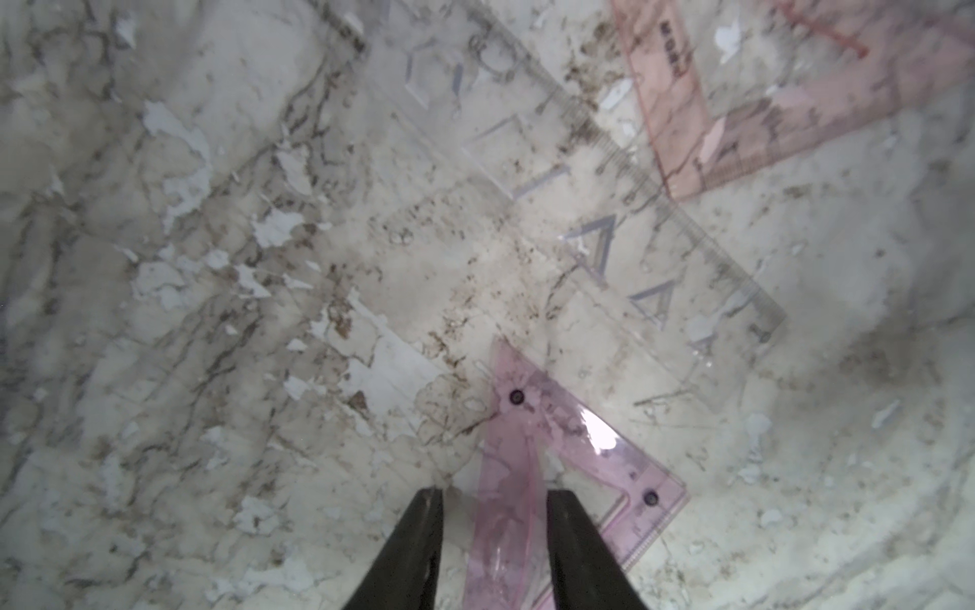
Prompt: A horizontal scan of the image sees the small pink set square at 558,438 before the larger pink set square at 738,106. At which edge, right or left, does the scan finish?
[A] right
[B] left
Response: [A] right

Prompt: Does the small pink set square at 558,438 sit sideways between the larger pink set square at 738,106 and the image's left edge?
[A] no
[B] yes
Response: [B] yes

